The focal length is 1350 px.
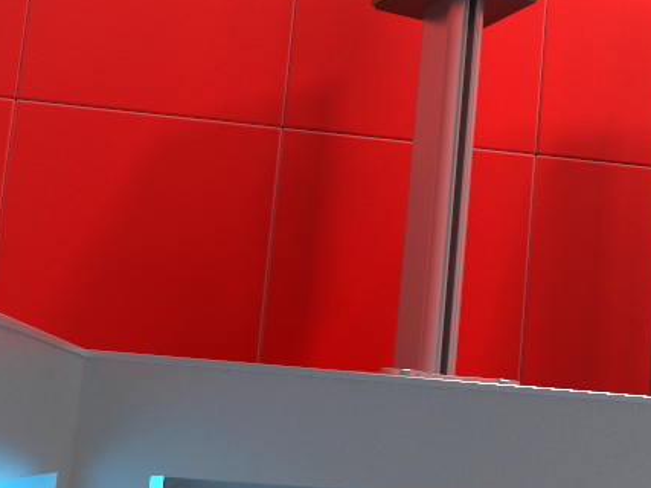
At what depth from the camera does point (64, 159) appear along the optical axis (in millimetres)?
2627

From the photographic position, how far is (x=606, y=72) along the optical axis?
106 inches

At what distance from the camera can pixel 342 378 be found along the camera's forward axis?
1.80 metres

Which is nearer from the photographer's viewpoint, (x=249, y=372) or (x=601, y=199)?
(x=249, y=372)

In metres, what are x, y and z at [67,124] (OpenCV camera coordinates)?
(-0.48, -0.23, 2.64)

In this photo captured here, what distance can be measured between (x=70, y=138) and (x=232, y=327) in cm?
47

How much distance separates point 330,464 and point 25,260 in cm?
102

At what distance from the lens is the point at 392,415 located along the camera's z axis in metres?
1.79

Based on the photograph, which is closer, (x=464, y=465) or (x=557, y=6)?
(x=464, y=465)

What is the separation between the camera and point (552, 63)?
2.68 m

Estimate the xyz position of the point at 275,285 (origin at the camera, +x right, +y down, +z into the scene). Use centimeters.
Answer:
(-9, 8, 260)

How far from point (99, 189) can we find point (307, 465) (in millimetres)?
1009

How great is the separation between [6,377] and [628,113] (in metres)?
1.67

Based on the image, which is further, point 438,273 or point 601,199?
point 601,199

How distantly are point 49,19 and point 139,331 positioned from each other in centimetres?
62

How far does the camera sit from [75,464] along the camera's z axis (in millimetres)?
1771

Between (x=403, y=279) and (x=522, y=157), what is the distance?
58 centimetres

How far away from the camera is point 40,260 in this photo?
260 cm

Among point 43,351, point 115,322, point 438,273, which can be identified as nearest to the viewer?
point 43,351

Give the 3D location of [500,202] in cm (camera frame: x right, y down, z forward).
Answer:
(34, -8, 264)

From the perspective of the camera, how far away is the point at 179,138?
2.64 meters

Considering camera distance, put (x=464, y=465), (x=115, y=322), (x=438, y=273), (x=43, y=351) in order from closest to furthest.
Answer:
(x=43, y=351) < (x=464, y=465) < (x=438, y=273) < (x=115, y=322)

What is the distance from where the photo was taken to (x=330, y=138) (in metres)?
2.65
